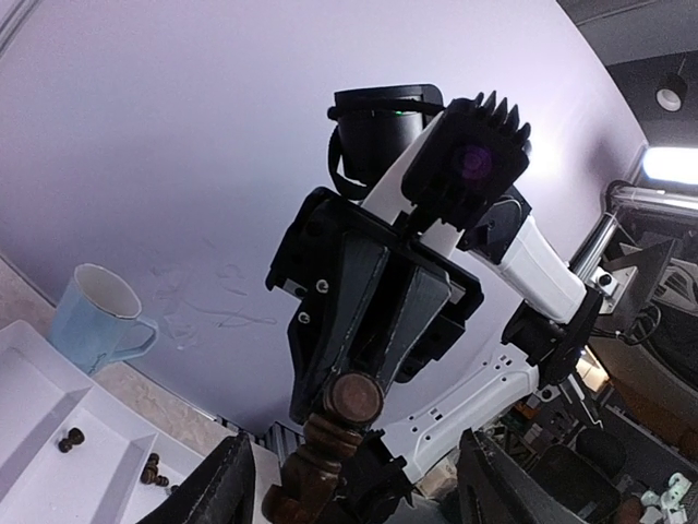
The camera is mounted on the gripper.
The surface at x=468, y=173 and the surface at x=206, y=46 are 469 millimetres apart.
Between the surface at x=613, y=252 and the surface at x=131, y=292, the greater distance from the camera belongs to the surface at x=613, y=252.
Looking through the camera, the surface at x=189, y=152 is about 473 millimetres away.
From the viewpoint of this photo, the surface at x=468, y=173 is 135 millimetres away.
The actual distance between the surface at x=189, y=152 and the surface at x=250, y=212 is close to 119 millimetres.
